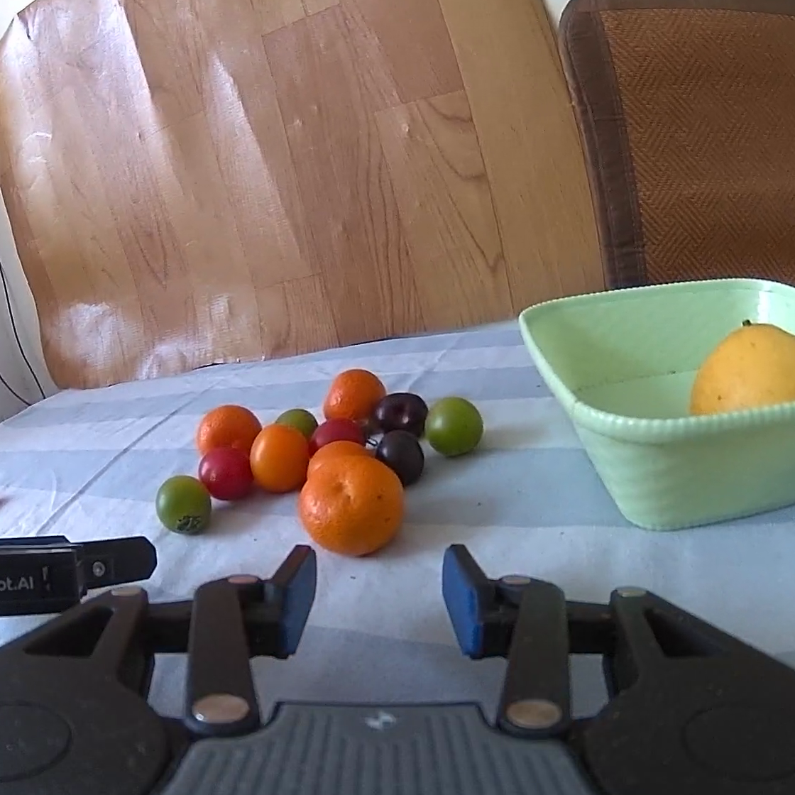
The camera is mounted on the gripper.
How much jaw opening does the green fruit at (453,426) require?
~2.8 centimetres.
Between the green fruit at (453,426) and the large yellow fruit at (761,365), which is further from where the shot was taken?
The green fruit.
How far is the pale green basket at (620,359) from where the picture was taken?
~28.3 centimetres.
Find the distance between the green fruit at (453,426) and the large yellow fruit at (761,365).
~14.3 centimetres.
